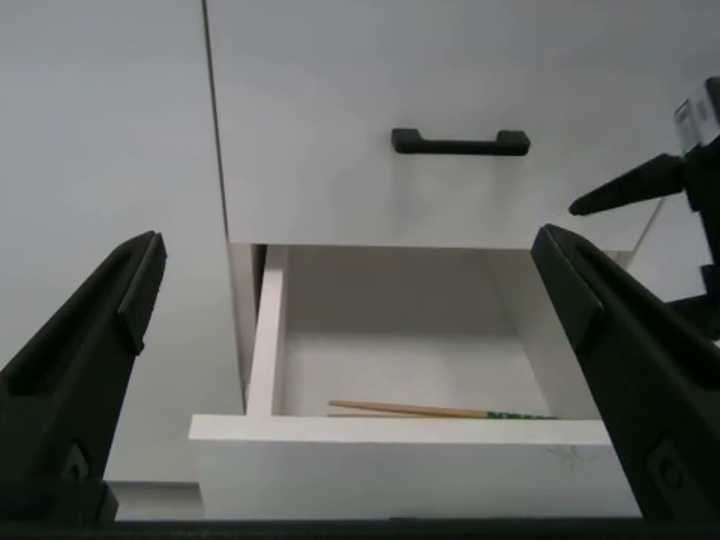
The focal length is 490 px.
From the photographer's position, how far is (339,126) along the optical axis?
0.370m

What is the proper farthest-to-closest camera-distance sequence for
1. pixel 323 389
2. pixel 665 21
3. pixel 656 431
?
1. pixel 323 389
2. pixel 665 21
3. pixel 656 431

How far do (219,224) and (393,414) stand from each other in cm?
26.0

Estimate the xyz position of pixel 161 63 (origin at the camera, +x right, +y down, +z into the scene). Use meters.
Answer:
(-0.137, -0.142, 0.330)

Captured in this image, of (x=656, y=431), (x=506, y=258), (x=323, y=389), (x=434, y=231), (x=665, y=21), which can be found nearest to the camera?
(x=656, y=431)

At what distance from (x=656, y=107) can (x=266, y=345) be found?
347 mm

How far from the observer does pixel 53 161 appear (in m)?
0.364

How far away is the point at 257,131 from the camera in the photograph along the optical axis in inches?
14.39

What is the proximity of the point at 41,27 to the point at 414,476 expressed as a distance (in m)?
0.385

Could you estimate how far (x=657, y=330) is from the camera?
0.324 ft

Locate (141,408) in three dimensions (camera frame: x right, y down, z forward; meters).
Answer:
(-0.249, 0.158, 0.538)

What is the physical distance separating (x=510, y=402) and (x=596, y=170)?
0.833 ft

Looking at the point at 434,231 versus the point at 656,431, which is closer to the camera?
the point at 656,431

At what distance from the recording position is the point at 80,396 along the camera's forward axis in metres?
0.080

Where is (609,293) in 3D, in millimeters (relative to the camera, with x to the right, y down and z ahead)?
(52, 5, 109)

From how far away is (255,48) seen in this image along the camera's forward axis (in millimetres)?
331

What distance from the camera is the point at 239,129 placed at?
1.191 feet

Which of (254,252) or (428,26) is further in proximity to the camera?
(254,252)

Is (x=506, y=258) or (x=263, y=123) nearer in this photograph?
(x=263, y=123)

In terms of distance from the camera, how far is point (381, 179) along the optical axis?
401mm

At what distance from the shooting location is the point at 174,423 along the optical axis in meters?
0.557

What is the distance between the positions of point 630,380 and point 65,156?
399 millimetres

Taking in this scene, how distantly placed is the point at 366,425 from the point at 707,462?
24.7 cm
